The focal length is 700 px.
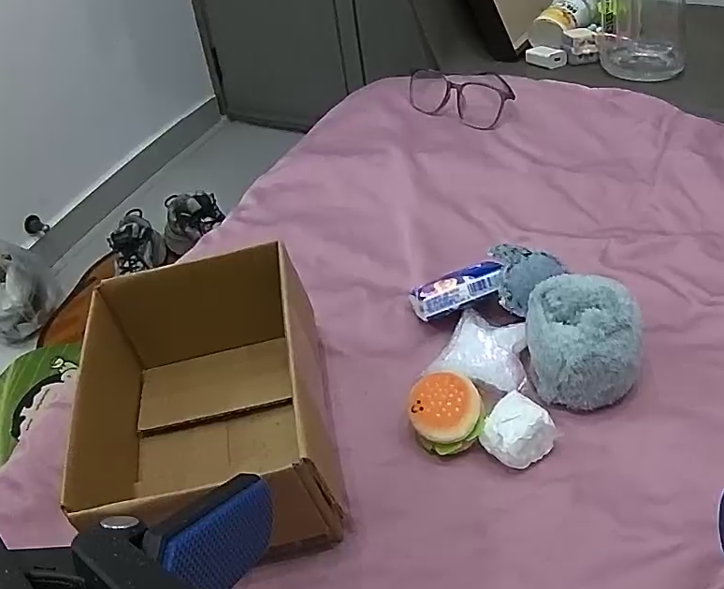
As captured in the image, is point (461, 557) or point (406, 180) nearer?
point (461, 557)

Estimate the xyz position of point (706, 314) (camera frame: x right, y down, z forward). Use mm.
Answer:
(265, 15, 493)

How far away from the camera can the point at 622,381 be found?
1.414ft

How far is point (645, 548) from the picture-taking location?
1.199 feet

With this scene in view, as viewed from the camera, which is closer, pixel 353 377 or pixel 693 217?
pixel 353 377

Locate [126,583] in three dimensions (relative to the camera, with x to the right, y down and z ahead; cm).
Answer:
(-2.9, 3.4, 7.5)

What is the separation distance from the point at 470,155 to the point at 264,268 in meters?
0.29

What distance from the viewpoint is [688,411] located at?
42.9cm

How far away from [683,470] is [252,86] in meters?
1.65

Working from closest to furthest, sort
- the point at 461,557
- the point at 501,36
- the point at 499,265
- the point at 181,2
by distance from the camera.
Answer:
1. the point at 461,557
2. the point at 499,265
3. the point at 501,36
4. the point at 181,2

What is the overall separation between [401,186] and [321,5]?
3.340 ft

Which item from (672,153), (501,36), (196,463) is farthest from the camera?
(501,36)

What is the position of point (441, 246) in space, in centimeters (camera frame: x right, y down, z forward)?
(7.0, -4.2, 61.5)

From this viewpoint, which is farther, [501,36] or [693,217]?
[501,36]

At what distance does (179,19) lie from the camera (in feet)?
5.58

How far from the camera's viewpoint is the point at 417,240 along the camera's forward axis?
0.63 m

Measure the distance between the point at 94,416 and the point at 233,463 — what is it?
0.11 metres

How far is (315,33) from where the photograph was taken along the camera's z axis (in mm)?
1581

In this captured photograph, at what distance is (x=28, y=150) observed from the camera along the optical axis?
144.3 cm

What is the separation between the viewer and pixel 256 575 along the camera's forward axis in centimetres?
42.3

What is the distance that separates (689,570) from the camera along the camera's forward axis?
345 millimetres

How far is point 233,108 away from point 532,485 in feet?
5.53

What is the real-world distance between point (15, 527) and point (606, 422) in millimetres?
445
